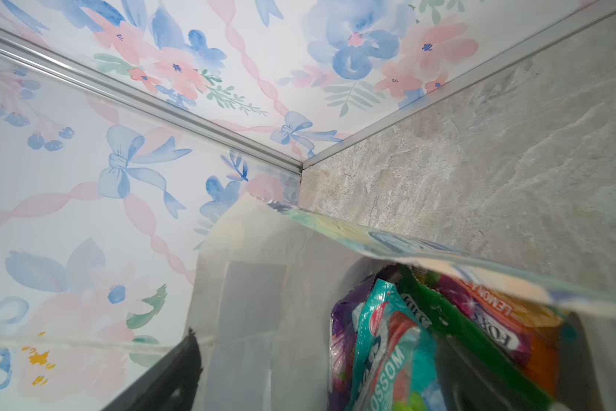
If the purple packet located at <344, 334> is towed to the left on screen, is it being pulled toward the green packet located at <440, 316>?
No.
Would the teal snack packet located at <395, 391> survive a crop that discards everything to the right of the gripper?
No.
If pixel rows were numbered from the bottom of the photo upward, which of the teal snack packet located at <395, 391> or the green packet located at <440, 316> would sit on a higher-numbered row?
The green packet.
Suppose wrapping paper unrolled sideways across the frame reached the green packet located at <440, 316> first and the purple packet located at <344, 334> second. Which edge, left or right, did it start at?
Right.
